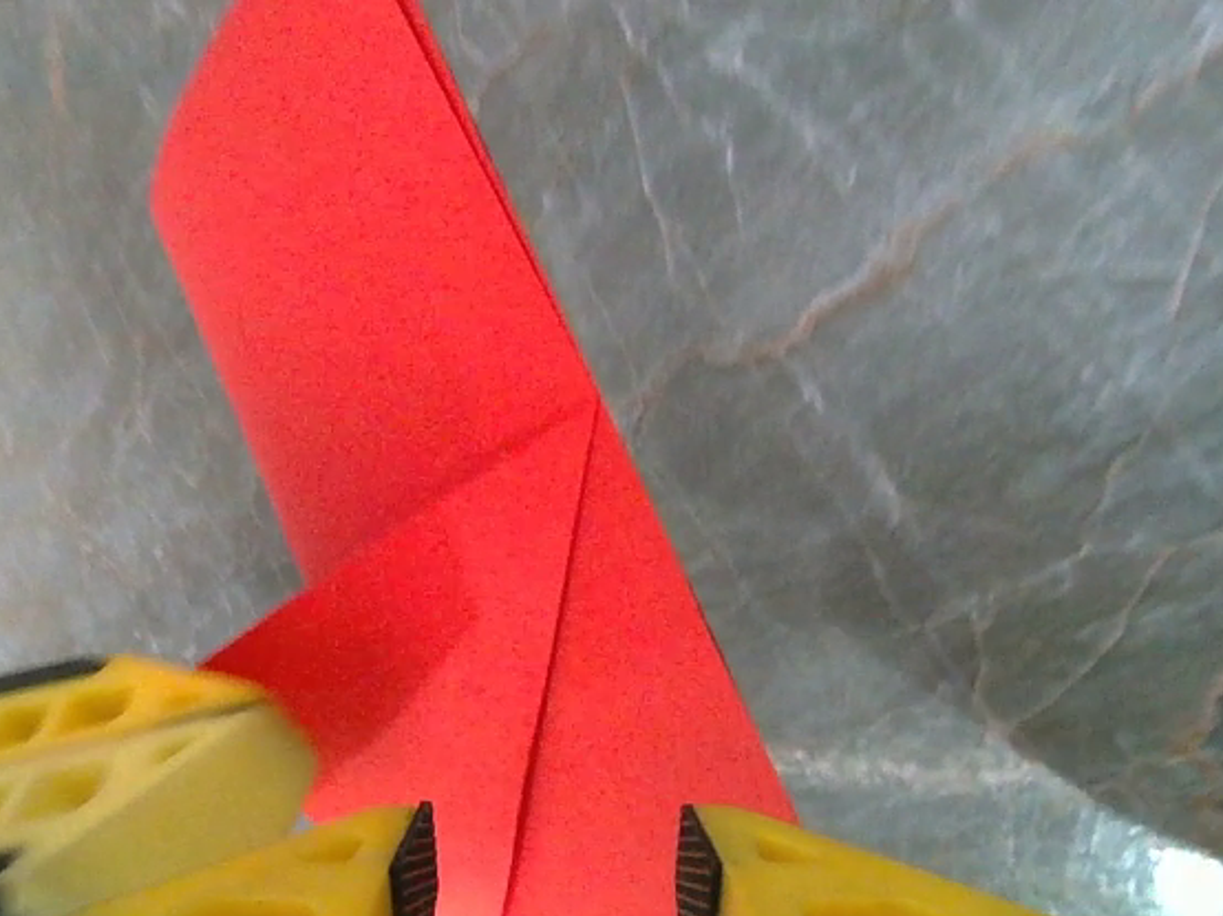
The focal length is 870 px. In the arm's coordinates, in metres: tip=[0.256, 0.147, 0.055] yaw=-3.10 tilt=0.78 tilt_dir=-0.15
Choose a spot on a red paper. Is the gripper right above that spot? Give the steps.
Red paper: pixel (495, 652)
Spot straight below the gripper: (762, 706)
Offset right in the picture ~ -0.049 m
Offset up in the picture ~ -0.006 m, after correcting for the viewing angle (in raw pixels, the point is above the landing spot)
Picture right, in the arm's axes = (cos(yaw), sin(yaw)) = (cos(-3.10), sin(-3.10)) = (-0.999, -0.042)
Picture up, in the arm's axes = (-sin(yaw), cos(yaw)) = (0.042, -0.999)
Move = offset right * picture right + offset up * picture up = -0.049 * (-0.999, -0.042) + (-0.006) * (0.042, -0.999) = (0.049, 0.008) m
Goal = tip + move = (0.256, 0.147) + (0.049, 0.008) = (0.305, 0.155) m
Length of the move = sqrt(0.049**2 + 0.008**2) = 0.050 m
Lined up (within 0.02 m)? 0.050 >= 0.02, so no
